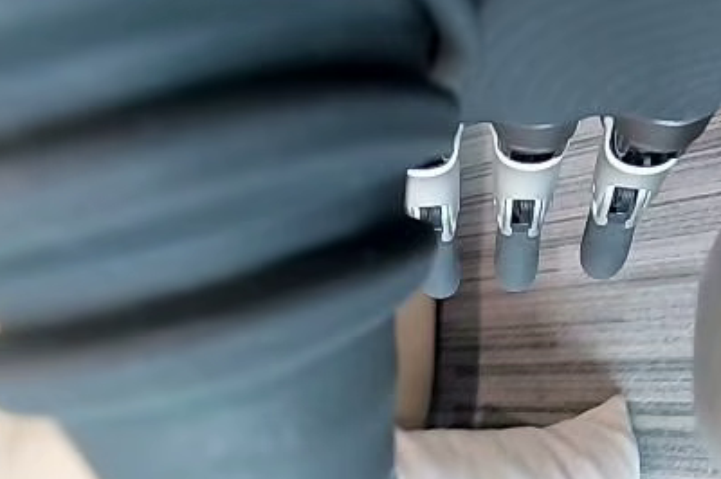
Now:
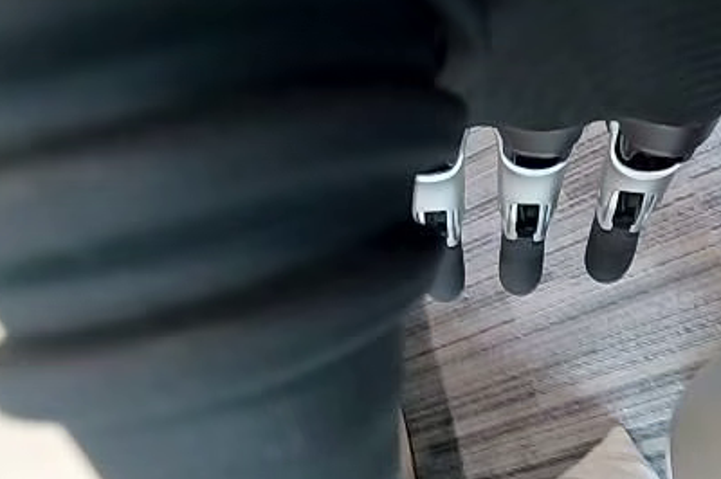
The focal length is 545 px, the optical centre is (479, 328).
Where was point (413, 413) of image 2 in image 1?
[448, 332]
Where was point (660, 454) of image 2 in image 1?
[649, 431]
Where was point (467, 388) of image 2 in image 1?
[499, 322]
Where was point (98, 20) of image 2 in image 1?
on the gripper
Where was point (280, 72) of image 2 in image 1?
on the gripper
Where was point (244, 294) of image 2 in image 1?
on the gripper
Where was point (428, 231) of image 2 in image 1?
on the gripper
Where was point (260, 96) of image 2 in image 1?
on the gripper
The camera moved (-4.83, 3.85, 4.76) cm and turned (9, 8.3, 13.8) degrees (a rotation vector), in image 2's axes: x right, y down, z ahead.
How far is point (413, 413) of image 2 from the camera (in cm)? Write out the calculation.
Match in image 1: (448, 332)
Lens distortion: small
Corrected for the turn = (448, 332) rotated by (-9, -8.3, -13.8) degrees = (380, 436)
Parallax in x = 380 − 413 = -33 px
Pixels from centre = 380 − 479 = -99 px
Depth = (focal length × move right − pixels from centre × move ahead) / parallax = (545 × (-4.83) − (-99) × 4.76) / (-33) = (-2632.35 − (-471.24)) / (-33) = -2161.11 / (-33) = 65.5 cm
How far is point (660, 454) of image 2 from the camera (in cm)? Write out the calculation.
Match in image 1: (649, 431)
Lens distortion: small
Corrected for the turn = (649, 431) rotated by (-9, -8.3, -13.8) degrees = (600, 482)
Parallax in x = 600 − 660 = -60 px
Pixels from centre = 600 − 479 = 121 px
Depth = (focal length × move right − pixels from centre × move ahead) / parallax = (545 × (-4.83) − 121 × 4.76) / (-60) = (-2632.35 − 575.96) / (-60) = -3208.31 / (-60) = 53.5 cm
